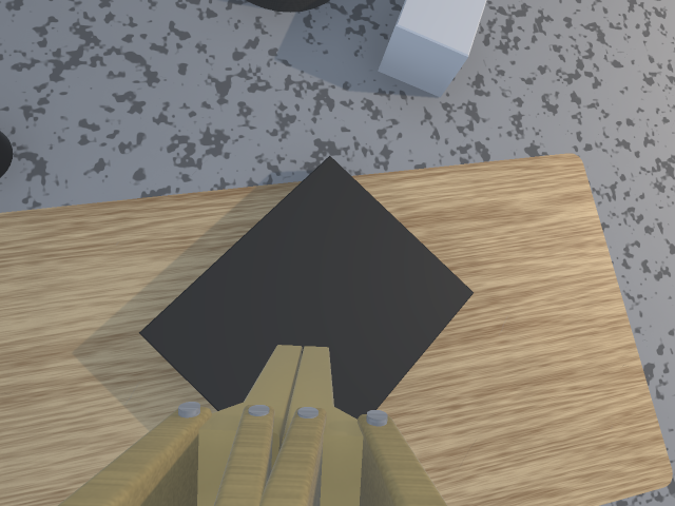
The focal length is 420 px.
Query: Check which of point (x=63, y=4) and the box located at (x=312, y=297) is farther from the camera. Answer in a sentence.
Result: When point (x=63, y=4) and the box located at (x=312, y=297) are compared by camera distance, the farther is point (x=63, y=4).
Query: What's the camera depth reading for point (x=263, y=94)? (in cm) Answer in a sentence.
Result: Point (x=263, y=94) has a depth from the camera of 27.1 cm.
Query: Estimate the distance that separates point (x=263, y=94) and the box located at (x=312, y=297). (in cm) Answer in a sentence.
Result: Point (x=263, y=94) and the box located at (x=312, y=297) are 13.8 cm apart.
Query: Could you check if point (x=314, y=191) is closer to the camera than 41 cm?
Result: yep
Query: Which one is less deep in the scene, point (x=659, y=424) or point (x=78, y=307)? Answer in a sentence.
Result: Measured from the camera, the closer of point (x=659, y=424) and point (x=78, y=307) is point (x=78, y=307).
Query: Estimate, in the real 3D scene, the distance from point (x=314, y=191) to point (x=63, y=4). (in cm) Answer in a sentence.
Result: The vector from point (x=314, y=191) to point (x=63, y=4) has a length of 19.9 cm.
Query: At what distance from the camera does point (x=451, y=346) appear? (in cm) Answer in a sentence.
Result: By my estimate, point (x=451, y=346) is 25.5 cm from the camera.
Query: Checking: how far is point (x=583, y=272) from my camera right now? (in cm) Answer in a sentence.
Result: Point (x=583, y=272) lies at roughly 27.9 cm from the camera.
